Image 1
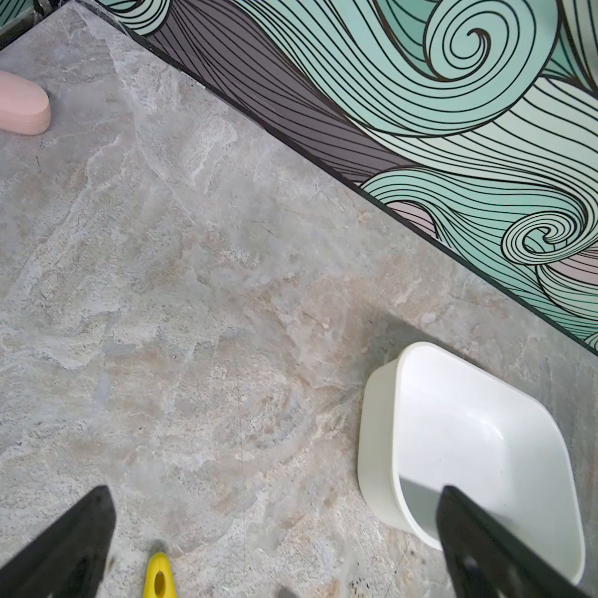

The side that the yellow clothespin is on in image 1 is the left.
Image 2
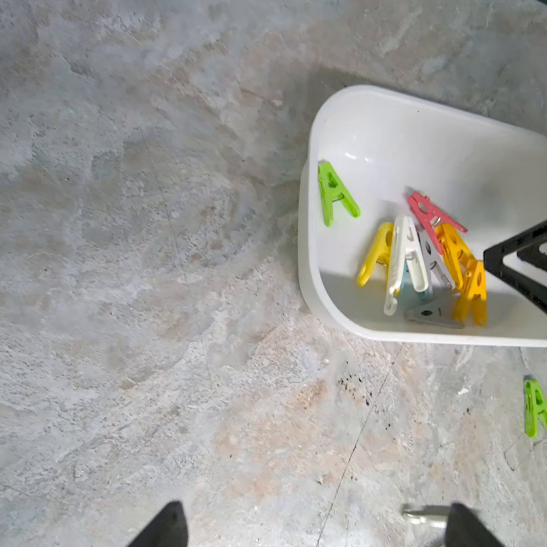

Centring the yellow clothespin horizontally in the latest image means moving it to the left.
